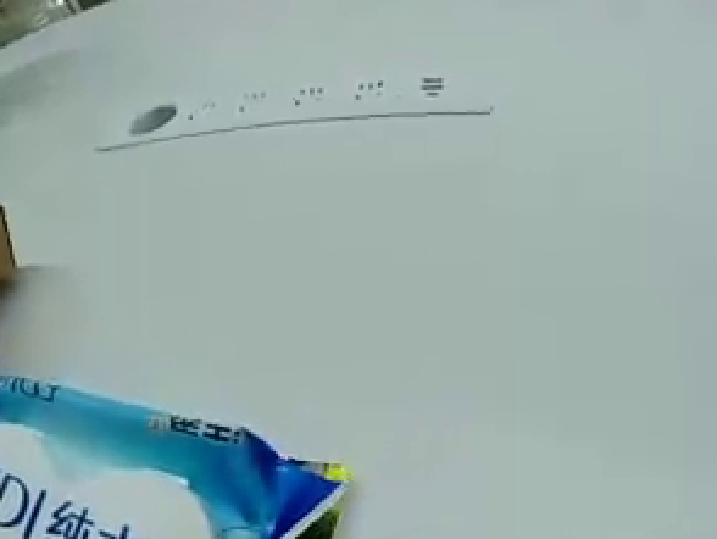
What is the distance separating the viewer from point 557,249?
213mm

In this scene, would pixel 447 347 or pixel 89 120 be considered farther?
pixel 89 120

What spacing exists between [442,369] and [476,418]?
2.3cm

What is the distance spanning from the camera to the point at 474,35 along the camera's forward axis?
14.78 inches

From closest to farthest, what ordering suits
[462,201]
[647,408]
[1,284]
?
[647,408]
[462,201]
[1,284]

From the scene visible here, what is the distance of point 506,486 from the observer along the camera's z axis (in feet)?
0.490

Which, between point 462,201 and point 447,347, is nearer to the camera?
point 447,347

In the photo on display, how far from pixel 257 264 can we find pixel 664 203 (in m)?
0.204

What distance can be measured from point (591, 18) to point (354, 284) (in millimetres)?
351

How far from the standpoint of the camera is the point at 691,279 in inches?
7.48

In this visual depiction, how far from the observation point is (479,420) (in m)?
0.167

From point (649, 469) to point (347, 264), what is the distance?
0.149 meters

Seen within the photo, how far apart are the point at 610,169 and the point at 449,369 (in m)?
0.147

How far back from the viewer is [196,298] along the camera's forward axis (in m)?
0.229

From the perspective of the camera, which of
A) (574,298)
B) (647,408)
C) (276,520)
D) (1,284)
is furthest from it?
(1,284)

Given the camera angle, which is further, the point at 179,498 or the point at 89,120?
the point at 89,120

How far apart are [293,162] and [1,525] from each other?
235 millimetres

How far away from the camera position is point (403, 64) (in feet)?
1.163

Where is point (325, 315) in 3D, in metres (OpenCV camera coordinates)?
(-0.013, 0.019, 0.209)

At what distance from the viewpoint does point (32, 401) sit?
0.139m

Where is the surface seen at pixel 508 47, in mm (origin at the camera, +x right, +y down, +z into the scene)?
(119, -167, 354)

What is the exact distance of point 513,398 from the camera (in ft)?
0.558

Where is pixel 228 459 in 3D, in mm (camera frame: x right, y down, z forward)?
(-32, 48, 121)
